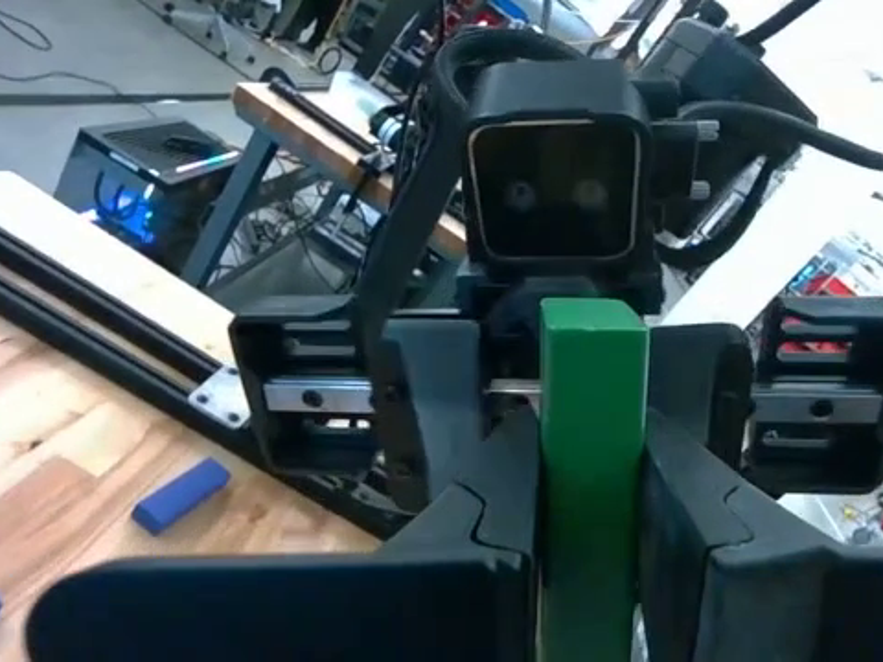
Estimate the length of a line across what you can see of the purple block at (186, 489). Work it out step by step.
Physical span ≈ 7.2 cm
Opposite edges: (139, 525), (219, 466)
Span in the image = √((219 - 139)² + (525 - 466)²) = 99 px
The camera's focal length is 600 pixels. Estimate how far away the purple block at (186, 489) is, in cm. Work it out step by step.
Distance = focal length × physical span / span in the image = 600 × 7.2 / 99 = 43.6 cm
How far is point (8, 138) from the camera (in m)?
2.225
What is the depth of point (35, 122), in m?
2.422
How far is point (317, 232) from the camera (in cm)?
247.4
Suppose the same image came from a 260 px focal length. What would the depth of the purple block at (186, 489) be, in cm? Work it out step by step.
Distance = focal length × physical span / span in the image = 260 × 7.2 / 99 = 18.9 cm
